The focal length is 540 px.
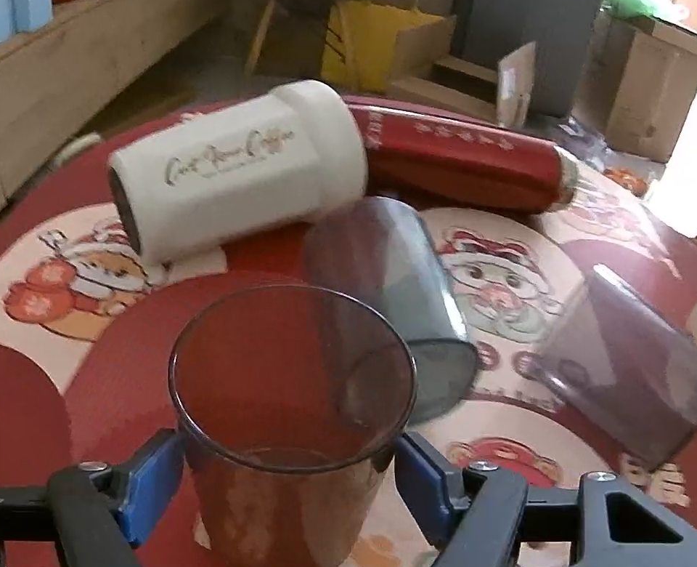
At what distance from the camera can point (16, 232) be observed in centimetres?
30.8

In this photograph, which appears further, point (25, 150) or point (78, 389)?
point (25, 150)

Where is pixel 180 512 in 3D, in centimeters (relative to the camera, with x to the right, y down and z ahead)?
(-6.5, 9.0, 19.3)

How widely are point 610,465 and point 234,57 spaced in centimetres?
177.4

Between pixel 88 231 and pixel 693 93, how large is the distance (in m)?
1.984

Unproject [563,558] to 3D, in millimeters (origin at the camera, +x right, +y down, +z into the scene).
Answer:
(96, 116, 200)

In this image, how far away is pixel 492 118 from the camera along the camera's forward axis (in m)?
1.256

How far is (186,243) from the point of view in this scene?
281 millimetres

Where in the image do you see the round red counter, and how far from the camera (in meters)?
(19,395), 0.218 meters

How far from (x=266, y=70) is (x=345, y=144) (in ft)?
5.011

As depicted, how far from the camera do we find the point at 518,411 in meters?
0.260

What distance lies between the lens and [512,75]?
1.269 meters

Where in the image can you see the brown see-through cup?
(286, 432)

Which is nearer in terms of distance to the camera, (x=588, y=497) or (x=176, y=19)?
(x=588, y=497)

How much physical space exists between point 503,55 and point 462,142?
4.529 ft

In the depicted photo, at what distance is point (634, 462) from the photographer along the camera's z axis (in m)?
0.243

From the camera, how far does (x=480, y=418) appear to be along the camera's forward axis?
254 mm

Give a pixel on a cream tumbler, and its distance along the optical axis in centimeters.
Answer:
[236, 171], 27.7 centimeters

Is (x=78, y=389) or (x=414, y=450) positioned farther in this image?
(x=78, y=389)

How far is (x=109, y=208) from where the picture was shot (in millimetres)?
339
